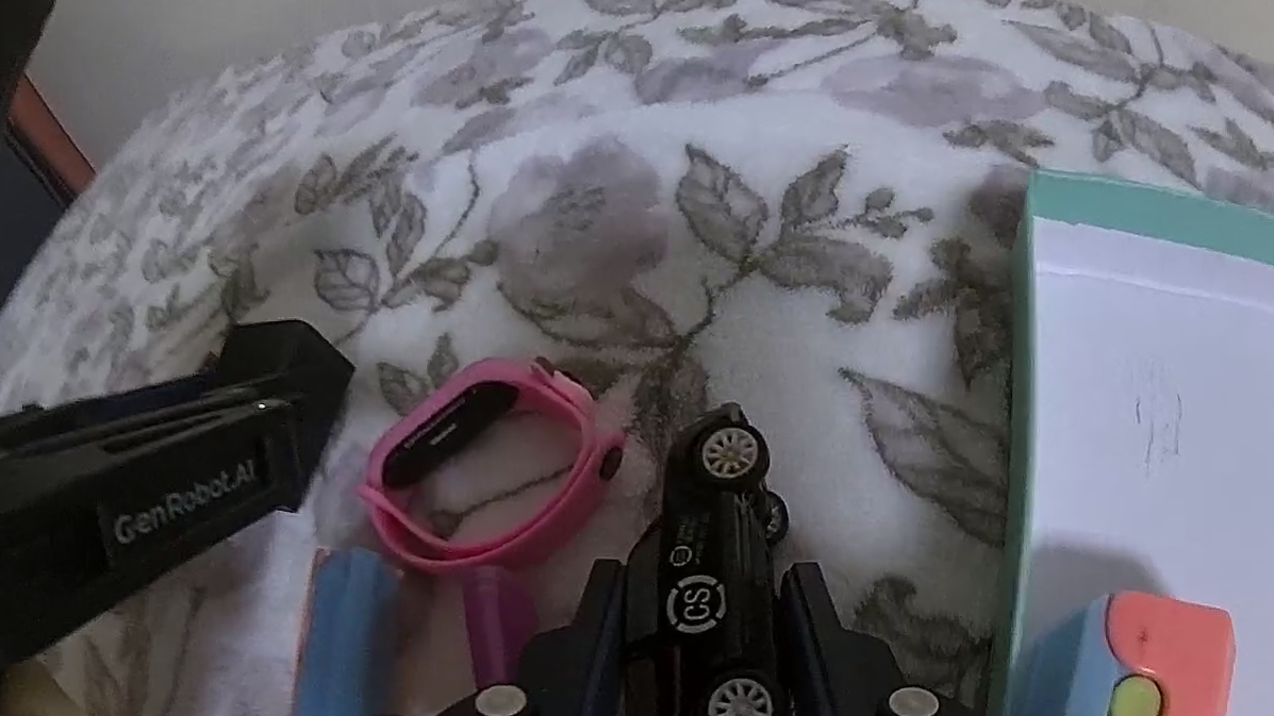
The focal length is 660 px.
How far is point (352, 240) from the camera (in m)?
0.223
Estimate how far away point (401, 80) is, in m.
0.292
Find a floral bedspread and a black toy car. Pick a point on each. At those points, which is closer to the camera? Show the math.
Floral bedspread: pixel (689, 187), depth ~ 19.1 cm
Black toy car: pixel (707, 697), depth ~ 8.8 cm
Comparison: 8.8 < 19.1
Closer to the camera: black toy car
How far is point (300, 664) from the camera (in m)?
0.107
